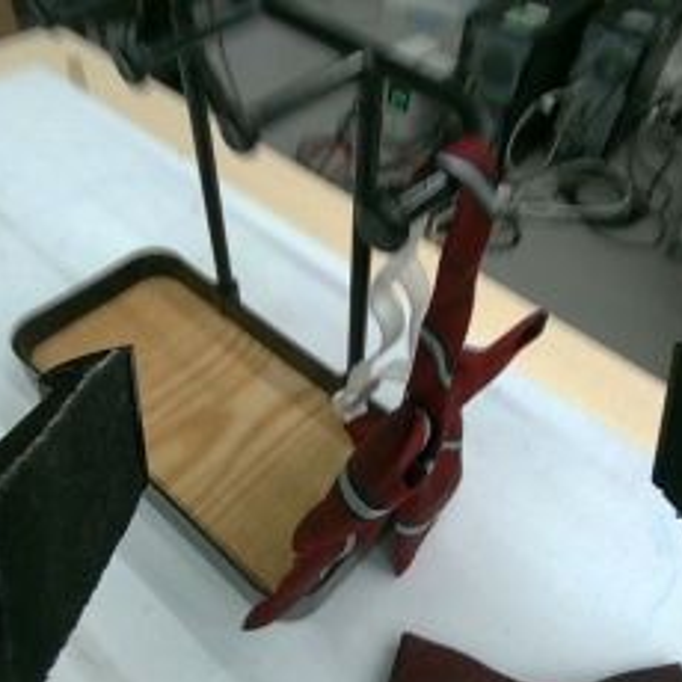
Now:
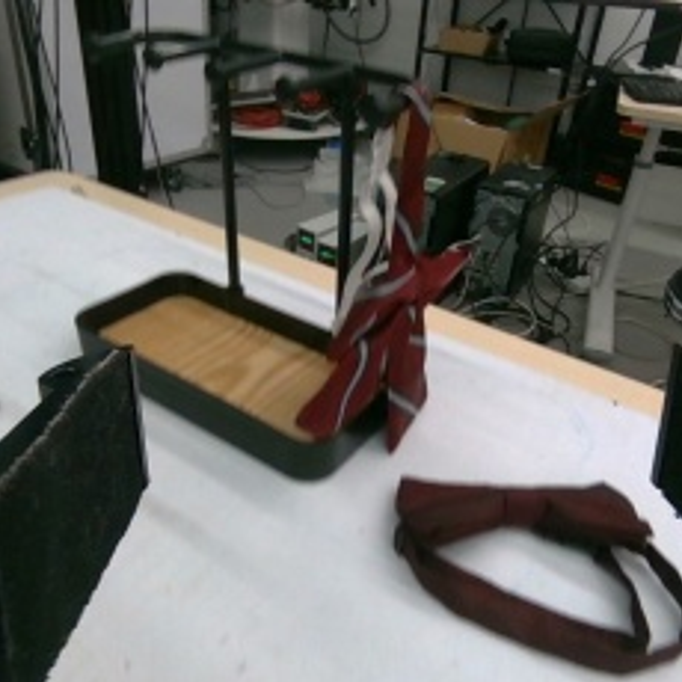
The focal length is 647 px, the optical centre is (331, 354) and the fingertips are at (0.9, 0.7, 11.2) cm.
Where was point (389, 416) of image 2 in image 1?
[398, 547]
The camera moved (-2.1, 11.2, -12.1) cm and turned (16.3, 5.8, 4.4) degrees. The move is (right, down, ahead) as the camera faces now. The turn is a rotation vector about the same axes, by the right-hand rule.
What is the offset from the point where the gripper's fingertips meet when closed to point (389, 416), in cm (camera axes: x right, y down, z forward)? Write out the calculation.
In image 1: (398, 547)
Lens distortion: small
Without the rotation = (398, 547) rotated by (-16.3, -5.8, -4.4) degrees = (361, 766)
Shift in y = 766 - 416 = 350 px
Pixels from centre = 766 - 354 = 412 px
Depth = (focal length * move down - pixels from centre * move ahead) / shift = (647 * 11.2 - 412 * (-12.1)) / 350 = (7246.4 - (-4985.2)) / 350 = 12231.6 / 350 = 34.9 cm
Right of the camera = (x - centre x) * depth / focal length = (389 - 331) * 34.9 / 647 = 3.1 cm
Down from the camera = (y - centre y) * depth / focal length = (416 - 354) * 34.9 / 647 = 3.3 cm
From the fingertips = (right, down, depth) - fingertips = (3.1, 3.3, 34.9) - (0.9, 0.7, 11.2) = (2.2, 2.6, 23.7) cm
Would the fingertips close on that exact spot? no
